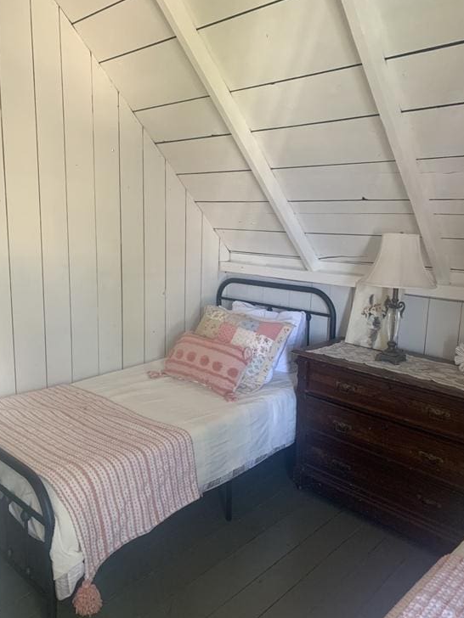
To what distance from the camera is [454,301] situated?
225 centimetres

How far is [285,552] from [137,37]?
7.38 ft

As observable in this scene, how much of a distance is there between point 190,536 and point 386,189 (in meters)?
1.70

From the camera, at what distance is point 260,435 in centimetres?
224

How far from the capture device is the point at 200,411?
2.13m

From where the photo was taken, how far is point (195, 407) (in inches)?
85.7

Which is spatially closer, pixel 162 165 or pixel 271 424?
pixel 271 424

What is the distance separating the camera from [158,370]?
2.68 m

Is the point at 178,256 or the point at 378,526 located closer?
the point at 378,526

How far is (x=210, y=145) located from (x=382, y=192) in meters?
0.88

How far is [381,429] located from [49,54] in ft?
7.39

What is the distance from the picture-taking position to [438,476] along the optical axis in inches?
76.3

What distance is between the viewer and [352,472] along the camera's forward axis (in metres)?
2.22

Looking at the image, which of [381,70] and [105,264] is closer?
[381,70]

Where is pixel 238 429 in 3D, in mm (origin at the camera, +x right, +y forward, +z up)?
(28, 2123, -527)

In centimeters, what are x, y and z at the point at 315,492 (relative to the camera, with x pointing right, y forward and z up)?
(42, 241, -92)

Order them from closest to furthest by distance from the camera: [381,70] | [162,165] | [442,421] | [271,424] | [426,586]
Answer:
[426,586]
[381,70]
[442,421]
[271,424]
[162,165]

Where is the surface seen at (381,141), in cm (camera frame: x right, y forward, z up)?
(57, 182, 63)

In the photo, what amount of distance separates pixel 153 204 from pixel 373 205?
48.5 inches

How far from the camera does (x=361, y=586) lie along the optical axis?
72.0 inches

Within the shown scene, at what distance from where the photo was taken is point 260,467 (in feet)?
8.84

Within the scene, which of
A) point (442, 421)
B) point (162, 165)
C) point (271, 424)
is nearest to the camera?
point (442, 421)

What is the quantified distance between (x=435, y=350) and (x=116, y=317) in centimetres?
166
